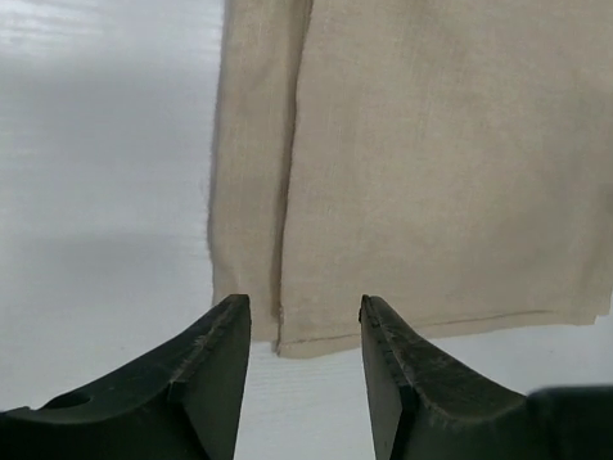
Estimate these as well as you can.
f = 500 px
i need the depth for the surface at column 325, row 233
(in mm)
I'd say 252 millimetres.
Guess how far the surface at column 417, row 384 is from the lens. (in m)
The depth is 0.079 metres.
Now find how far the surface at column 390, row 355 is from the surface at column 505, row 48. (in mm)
Roughly 223 millimetres.
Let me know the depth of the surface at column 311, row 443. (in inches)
Roughly 11.3 inches from the viewpoint.
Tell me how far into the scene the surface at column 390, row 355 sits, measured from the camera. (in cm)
The camera is 9.4 centimetres from the surface at column 390, row 355.
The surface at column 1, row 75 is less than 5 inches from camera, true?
nope
